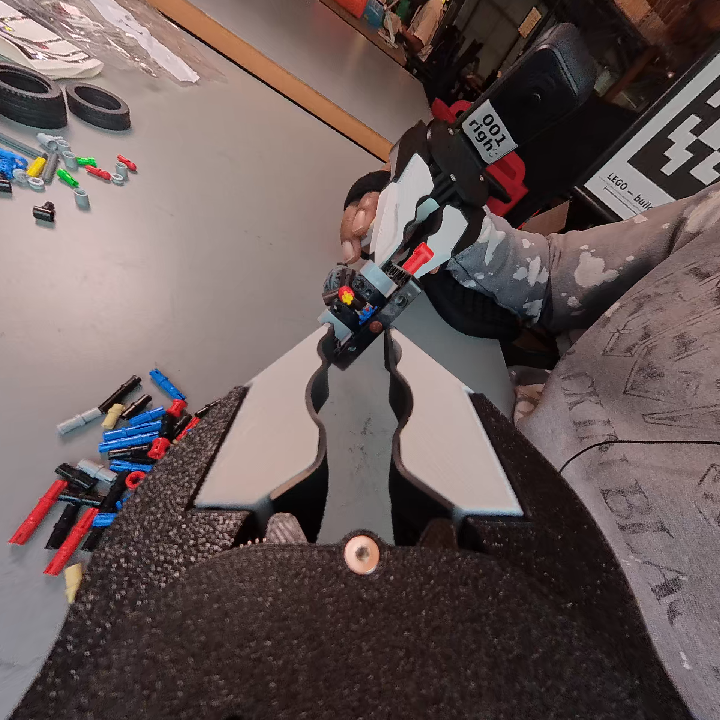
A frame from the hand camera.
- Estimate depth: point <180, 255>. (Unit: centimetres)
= 23.2
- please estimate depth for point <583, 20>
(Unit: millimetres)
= 3888
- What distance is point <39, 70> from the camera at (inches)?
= 9.9
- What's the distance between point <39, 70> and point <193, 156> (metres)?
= 0.118
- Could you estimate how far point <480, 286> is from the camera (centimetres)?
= 39.9
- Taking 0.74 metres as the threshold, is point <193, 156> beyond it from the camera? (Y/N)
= N
